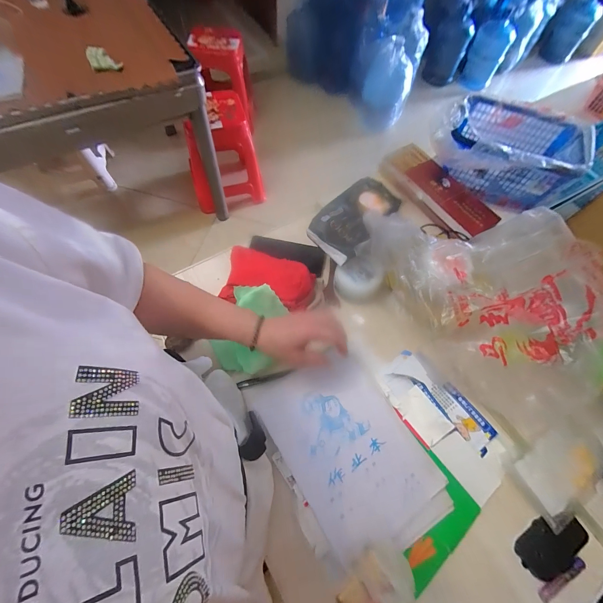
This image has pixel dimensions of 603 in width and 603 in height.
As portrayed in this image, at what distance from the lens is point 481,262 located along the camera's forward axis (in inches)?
18.25

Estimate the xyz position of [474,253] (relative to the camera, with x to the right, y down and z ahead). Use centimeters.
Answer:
(27.8, -7.7, 46.3)

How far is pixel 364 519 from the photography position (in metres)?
0.408

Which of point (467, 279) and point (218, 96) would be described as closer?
point (467, 279)

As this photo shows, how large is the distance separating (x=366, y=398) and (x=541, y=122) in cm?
73.1

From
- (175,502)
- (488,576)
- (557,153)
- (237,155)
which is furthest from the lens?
(237,155)

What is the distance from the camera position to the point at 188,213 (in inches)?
67.99

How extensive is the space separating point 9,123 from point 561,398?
1.508 m

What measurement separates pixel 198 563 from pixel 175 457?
7.0 centimetres

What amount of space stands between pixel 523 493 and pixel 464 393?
0.557 ft

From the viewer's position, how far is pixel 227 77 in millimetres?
2059

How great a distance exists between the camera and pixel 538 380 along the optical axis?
0.404 metres

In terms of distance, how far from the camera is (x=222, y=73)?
6.623 feet

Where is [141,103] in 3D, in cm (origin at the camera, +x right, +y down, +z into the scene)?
(-55.8, -69.0, 100.4)

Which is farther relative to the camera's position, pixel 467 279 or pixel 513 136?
pixel 513 136

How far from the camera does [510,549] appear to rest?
0.430 m

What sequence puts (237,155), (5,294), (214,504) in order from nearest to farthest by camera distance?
(5,294)
(214,504)
(237,155)

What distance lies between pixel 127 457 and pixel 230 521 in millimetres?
139

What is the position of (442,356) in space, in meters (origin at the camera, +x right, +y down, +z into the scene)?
(0.218, 0.085, 0.445)

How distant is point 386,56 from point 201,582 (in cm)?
252.9

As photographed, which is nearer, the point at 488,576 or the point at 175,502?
the point at 175,502

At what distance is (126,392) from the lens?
0.194 meters

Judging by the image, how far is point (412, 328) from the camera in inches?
16.71
